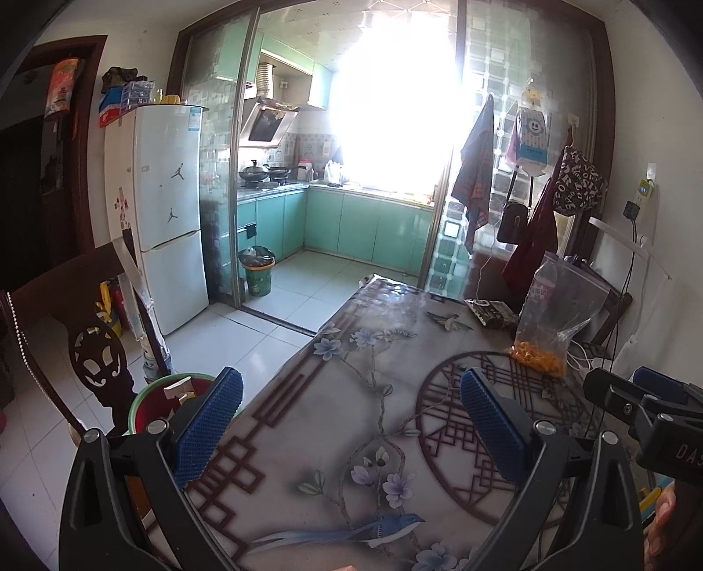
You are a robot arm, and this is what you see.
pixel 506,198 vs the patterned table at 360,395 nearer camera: the patterned table at 360,395
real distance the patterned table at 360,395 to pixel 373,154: 305.8 centimeters
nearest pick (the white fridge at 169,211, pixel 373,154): the white fridge at 169,211
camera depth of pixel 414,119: 251.1 centimeters
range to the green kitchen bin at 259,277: 204.0 centimeters
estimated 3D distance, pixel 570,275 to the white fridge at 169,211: 185.5 centimeters
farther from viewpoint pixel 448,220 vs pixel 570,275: pixel 448,220
